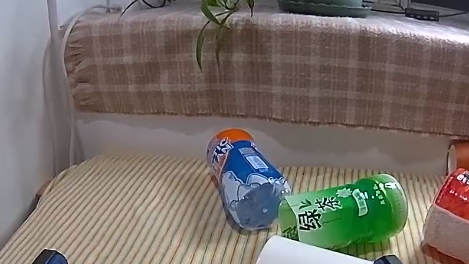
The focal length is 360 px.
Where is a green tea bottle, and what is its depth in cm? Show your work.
Pixel: (344, 211)
Endpoints: (336, 185), (350, 245)
Apparent size = sqrt((350 - 336)^2 + (245 - 185)^2) = 62 px
Real size: about 5.6 cm
Distance from the camera = focal length * real size / apparent size = 360 * 5.6 / 62 = 32.5 cm
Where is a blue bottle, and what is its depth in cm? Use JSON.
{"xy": [243, 179], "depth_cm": 34.6}
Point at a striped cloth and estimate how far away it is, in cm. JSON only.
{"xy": [125, 253], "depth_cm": 33.7}
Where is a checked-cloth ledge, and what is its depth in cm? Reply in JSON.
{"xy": [332, 75], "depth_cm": 42.4}
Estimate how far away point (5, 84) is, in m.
0.392
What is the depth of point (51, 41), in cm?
47.0
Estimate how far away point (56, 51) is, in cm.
47.3
